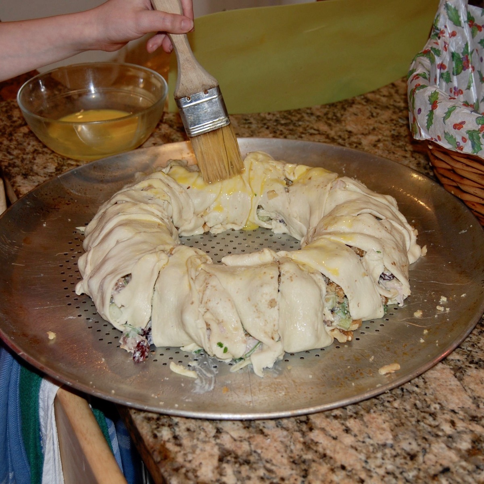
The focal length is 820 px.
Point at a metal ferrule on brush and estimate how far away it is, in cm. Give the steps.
Location: (203, 111)
Edges: (181, 118), (224, 105)
Apparent size = √((224 - 181)² + (118 - 105)²) = 45 px
Physical size ≈ 3.9 cm
Distance from the camera = focal length × physical size / apparent size = 820 × 3.9 / 45 = 71.1 cm
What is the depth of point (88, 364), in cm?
61.5
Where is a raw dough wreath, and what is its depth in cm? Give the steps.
Location: (247, 282)
Edges: (80, 270), (419, 253)
Apparent size = √((419 - 80)² + (270 - 253)²) = 339 px
Physical size ≈ 26.8 cm
Distance from the camera = focal length × physical size / apparent size = 820 × 26.8 / 339 = 64.8 cm
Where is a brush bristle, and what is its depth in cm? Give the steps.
Location: (218, 154)
Edges: (213, 130), (223, 179)
Apparent size = √((223 - 213)² + (179 - 130)²) = 50 px
Physical size ≈ 4.5 cm
Distance from the camera = focal length × physical size / apparent size = 820 × 4.5 / 50 = 73.8 cm
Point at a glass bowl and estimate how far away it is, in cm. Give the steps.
Location: (94, 108)
Edges: (22, 113), (163, 102)
Apparent size = √((163 - 22)² + (113 - 102)²) = 141 px
Physical size ≈ 15.0 cm
Distance from the camera = focal length × physical size / apparent size = 820 × 15.0 / 141 = 87.2 cm
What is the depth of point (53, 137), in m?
0.814
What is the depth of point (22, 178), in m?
0.819
